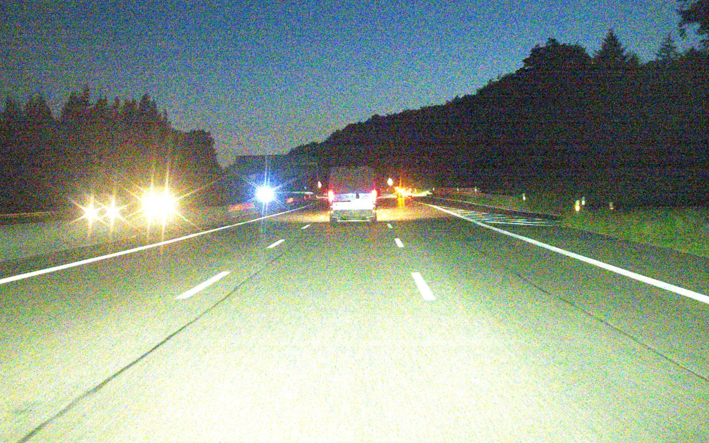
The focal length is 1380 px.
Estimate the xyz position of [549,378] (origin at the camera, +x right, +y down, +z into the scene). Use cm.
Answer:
(165, 132, 1169)

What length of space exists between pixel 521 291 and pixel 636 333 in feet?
20.4

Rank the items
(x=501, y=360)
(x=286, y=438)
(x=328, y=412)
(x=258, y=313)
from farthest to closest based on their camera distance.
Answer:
(x=258, y=313), (x=501, y=360), (x=328, y=412), (x=286, y=438)

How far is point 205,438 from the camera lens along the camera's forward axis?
28.6 ft

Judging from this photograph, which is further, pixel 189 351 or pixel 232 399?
pixel 189 351

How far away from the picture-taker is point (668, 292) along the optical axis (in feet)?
69.6

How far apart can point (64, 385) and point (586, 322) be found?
24.6 feet

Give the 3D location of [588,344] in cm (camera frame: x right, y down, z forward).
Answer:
(243, 127, 1435)

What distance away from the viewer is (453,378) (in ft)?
38.4

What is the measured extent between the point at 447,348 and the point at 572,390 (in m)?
2.96

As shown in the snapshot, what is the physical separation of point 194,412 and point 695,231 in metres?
28.3

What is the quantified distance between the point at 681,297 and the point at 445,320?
16.2 ft

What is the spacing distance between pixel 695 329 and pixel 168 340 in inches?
237

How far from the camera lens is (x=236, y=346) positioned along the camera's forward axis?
14002 millimetres

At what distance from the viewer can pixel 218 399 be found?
10375 mm

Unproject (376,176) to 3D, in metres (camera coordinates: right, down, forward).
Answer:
(0.88, -1.84, 56.66)

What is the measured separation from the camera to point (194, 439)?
343 inches

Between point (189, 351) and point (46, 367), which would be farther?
point (189, 351)

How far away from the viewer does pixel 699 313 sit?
17761mm

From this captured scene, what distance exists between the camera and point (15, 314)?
1761cm

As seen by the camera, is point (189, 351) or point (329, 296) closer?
point (189, 351)

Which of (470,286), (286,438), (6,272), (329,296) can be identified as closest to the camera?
(286,438)

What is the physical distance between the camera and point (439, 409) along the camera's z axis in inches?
393
